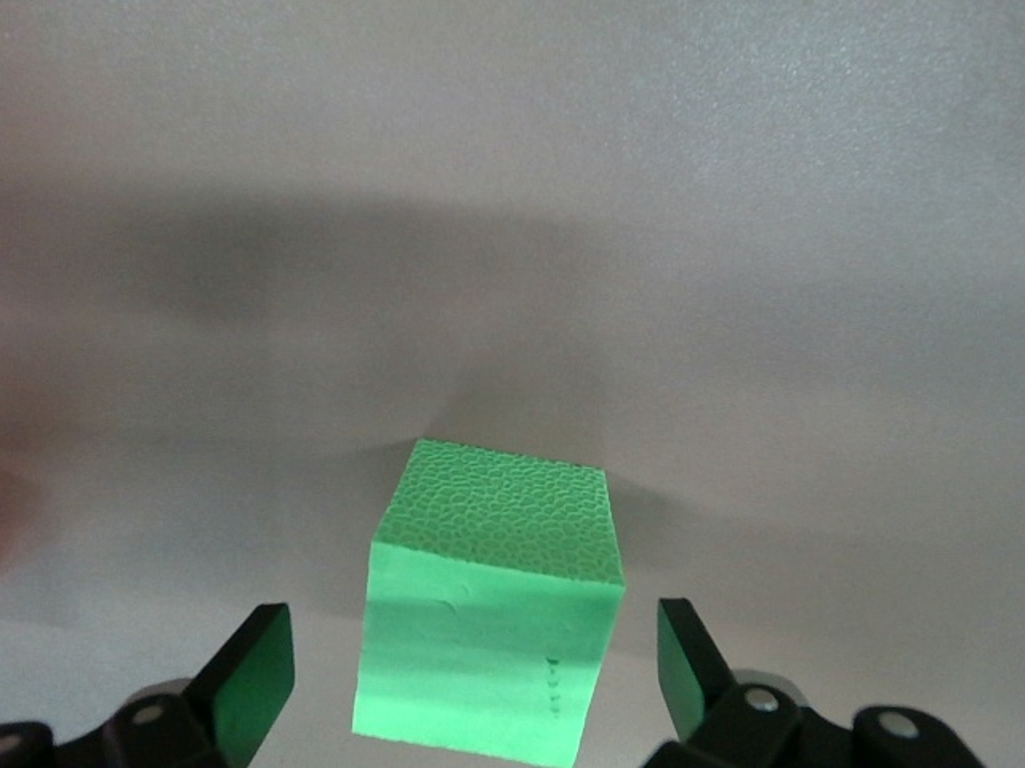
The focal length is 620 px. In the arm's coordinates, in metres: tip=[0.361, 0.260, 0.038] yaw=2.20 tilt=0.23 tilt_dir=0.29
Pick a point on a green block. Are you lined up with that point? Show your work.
Green block: at (494, 616)
Spot straight below the gripper: (475, 611)
Gap right in the picture ≈ 0.007 m
Gap up in the picture ≈ 0.011 m
Picture right, in the arm's axes = (cos(yaw), sin(yaw)) = (cos(2.20), sin(2.20)) = (-0.589, 0.808)
Picture up, in the arm's axes = (-sin(yaw), cos(yaw)) = (-0.808, -0.589)
Move = gap right * picture right + gap up * picture up = 0.007 * (-0.589, 0.808) + 0.011 * (-0.808, -0.589) = (-0.013, -0.001) m
New position = tip + move = (0.361, 0.260) + (-0.013, -0.001) = (0.348, 0.259) m
Length of the move = sqrt((-0.013)^2 + (-0.001)^2) = 0.013 m
Lined up (within 0.02 m)? 0.013 < 0.02, so yes
